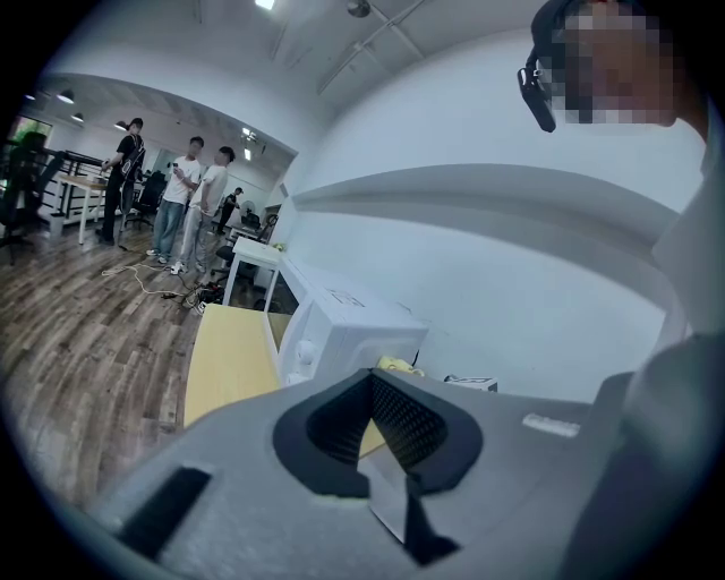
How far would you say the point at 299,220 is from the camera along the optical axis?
6.351 feet

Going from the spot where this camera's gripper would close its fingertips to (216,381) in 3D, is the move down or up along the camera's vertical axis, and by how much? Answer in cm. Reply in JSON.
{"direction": "down", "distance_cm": 15.0}

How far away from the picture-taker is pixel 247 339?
0.452 meters

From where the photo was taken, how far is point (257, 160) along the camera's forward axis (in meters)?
4.165

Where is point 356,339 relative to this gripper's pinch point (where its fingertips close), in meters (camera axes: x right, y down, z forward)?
(-0.023, 0.028, 0.155)

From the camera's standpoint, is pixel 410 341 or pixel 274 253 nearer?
pixel 410 341

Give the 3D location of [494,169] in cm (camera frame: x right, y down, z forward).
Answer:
(36.3, -33.6, 35.6)

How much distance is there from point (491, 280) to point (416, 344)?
303 mm

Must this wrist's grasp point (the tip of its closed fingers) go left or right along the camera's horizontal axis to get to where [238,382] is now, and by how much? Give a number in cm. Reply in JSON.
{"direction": "left", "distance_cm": 29.6}

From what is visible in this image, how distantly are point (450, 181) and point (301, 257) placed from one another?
4.488 feet

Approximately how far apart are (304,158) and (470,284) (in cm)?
265.3

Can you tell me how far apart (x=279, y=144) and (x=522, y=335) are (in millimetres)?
3076

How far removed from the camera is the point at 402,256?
70.8cm

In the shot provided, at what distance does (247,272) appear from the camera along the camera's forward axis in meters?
2.355

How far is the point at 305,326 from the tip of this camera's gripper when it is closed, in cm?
21.6

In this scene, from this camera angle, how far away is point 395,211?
2.607ft

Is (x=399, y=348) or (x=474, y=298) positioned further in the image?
(x=474, y=298)

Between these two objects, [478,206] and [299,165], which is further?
[299,165]

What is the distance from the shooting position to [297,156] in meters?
1.946

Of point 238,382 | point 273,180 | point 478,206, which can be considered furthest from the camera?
point 273,180

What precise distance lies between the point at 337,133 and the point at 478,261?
2.067 m

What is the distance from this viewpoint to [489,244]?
18.33 inches

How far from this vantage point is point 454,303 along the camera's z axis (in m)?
0.515

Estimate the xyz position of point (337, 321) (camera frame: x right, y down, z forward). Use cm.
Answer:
(-4.1, 4.7, 23.8)

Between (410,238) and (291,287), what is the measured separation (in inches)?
20.69

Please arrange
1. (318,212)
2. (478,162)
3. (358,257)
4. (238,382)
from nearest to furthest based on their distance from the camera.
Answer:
(238,382) → (478,162) → (358,257) → (318,212)

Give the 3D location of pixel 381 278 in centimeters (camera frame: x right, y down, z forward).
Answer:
(7.0, -4.5, 77.0)
